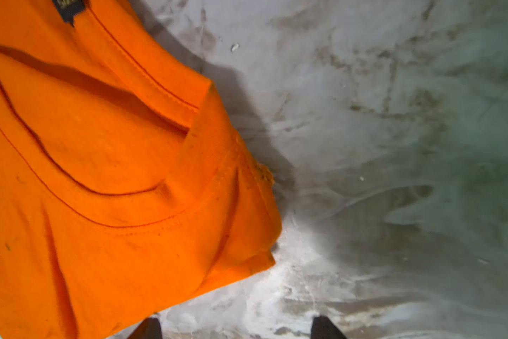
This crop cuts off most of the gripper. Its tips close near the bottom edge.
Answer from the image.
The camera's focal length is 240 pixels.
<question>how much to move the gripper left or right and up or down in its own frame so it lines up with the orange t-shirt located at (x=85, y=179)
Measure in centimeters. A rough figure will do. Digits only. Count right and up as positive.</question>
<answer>(-8, 4)</answer>
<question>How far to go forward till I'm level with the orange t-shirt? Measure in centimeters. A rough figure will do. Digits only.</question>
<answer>5</answer>
